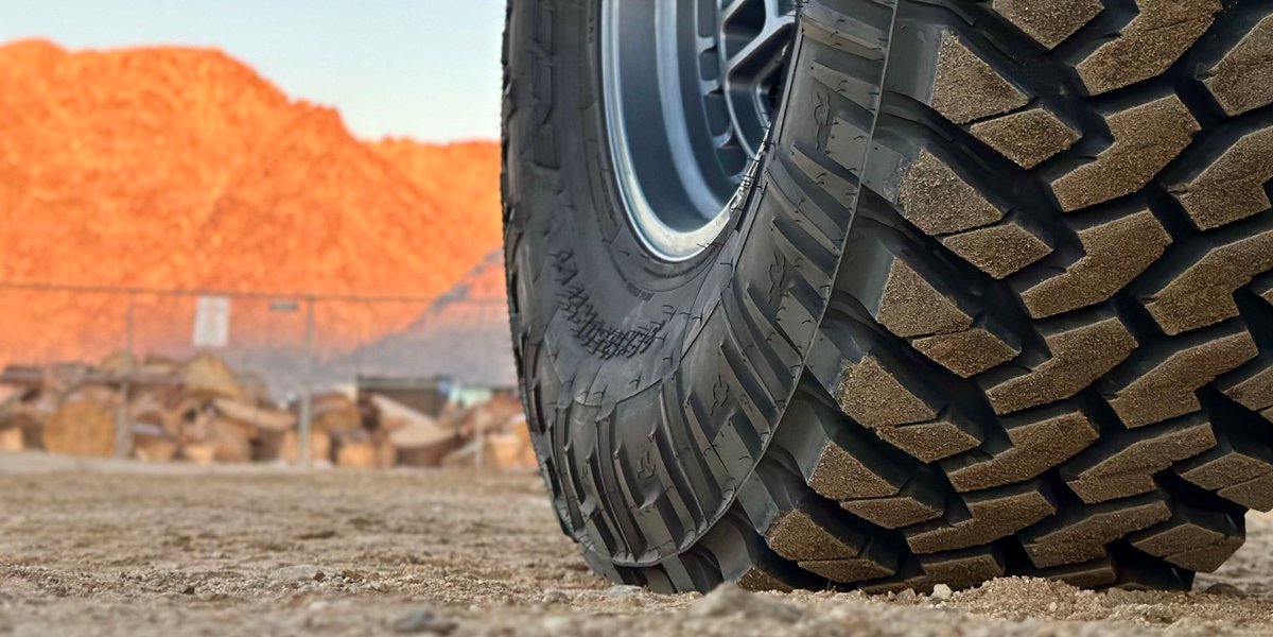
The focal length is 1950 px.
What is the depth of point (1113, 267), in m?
0.792
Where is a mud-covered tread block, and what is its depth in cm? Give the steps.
Pixel: (1065, 365)
Edges: (993, 407), (1128, 330)
Apparent span = √((1128 − 993)² + (407 − 330)²) = 155 px
True span ≈ 6.5 cm
Depth = focal length × true span / apparent span = 1950 × 6.5 / 155 = 81.8 cm
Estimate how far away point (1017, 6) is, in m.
0.769
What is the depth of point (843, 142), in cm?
82.2
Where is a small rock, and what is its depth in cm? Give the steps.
Pixel: (740, 605)
Edges: (690, 604), (802, 610)
Apparent span = √((802 − 690)² + (610 − 604)²) = 112 px
True span ≈ 4.2 cm
Depth = focal length × true span / apparent span = 1950 × 4.2 / 112 = 73.1 cm
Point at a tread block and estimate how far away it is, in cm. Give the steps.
Pixel: (922, 308)
Edges: (851, 250), (995, 364)
Apparent span = √((995 − 851)² + (364 − 250)²) = 184 px
True span ≈ 7.7 cm
Depth = focal length × true span / apparent span = 1950 × 7.7 / 184 = 81.6 cm
